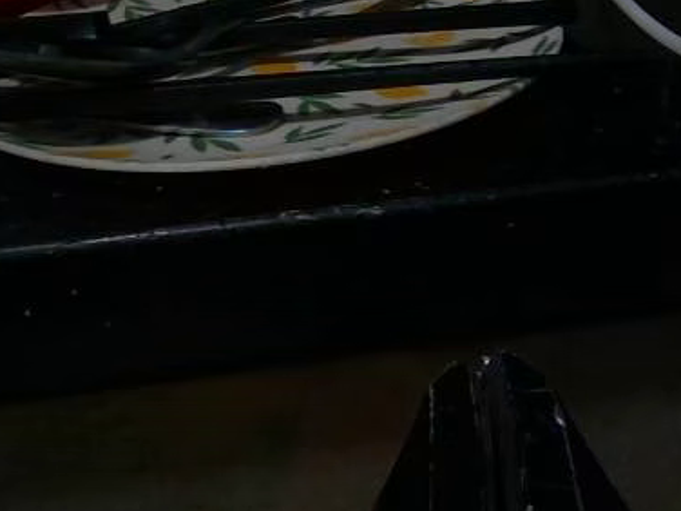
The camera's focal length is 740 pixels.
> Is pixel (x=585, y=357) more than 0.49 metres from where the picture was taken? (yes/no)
No.
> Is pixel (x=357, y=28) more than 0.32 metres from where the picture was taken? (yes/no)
No.
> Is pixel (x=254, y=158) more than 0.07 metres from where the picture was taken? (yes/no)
Yes.
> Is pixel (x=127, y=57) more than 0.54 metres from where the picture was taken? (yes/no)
No.
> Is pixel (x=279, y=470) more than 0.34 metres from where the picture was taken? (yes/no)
No.
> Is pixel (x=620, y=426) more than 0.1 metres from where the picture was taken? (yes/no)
Yes.
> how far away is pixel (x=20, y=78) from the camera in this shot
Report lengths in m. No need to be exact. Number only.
0.22
